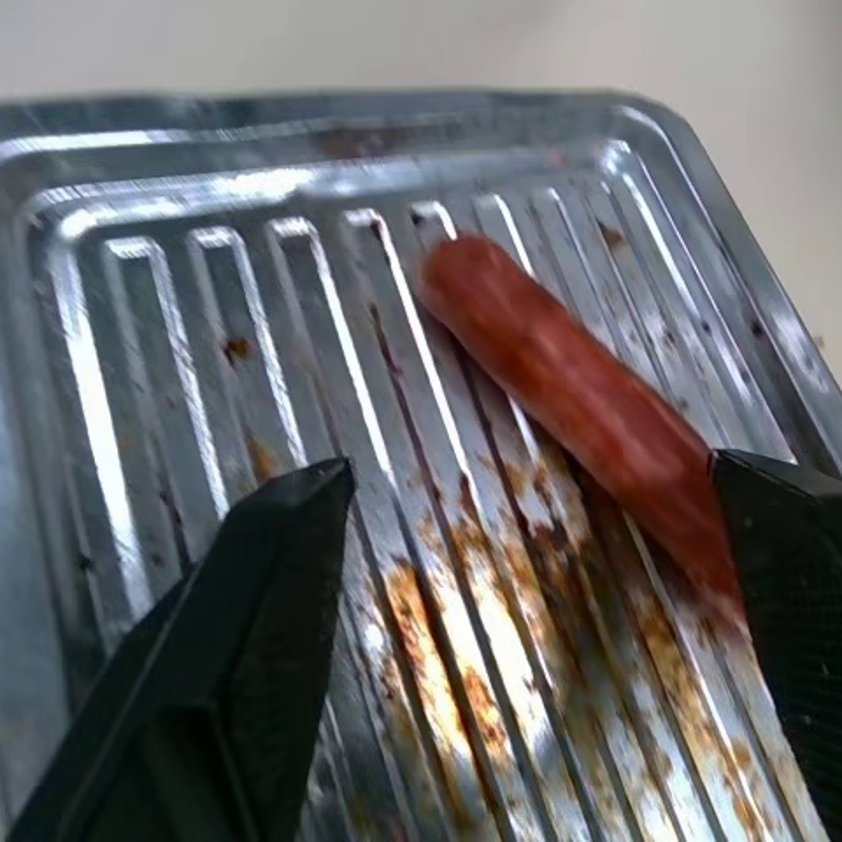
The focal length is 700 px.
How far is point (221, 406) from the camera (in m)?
0.112
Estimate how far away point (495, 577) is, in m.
0.120
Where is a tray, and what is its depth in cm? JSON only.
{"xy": [188, 323], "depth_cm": 11.4}
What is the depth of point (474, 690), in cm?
11.2
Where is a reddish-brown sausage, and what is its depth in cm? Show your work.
Location: (606, 416)
Edge pixels: (566, 450), (639, 379)
Span in pixels = √((639 − 566)² + (450 − 379)²) = 102 px
Physical span ≈ 1.8 cm
Distance = focal length × physical span / span in pixels = 700 × 1.8 / 102 = 12.4 cm
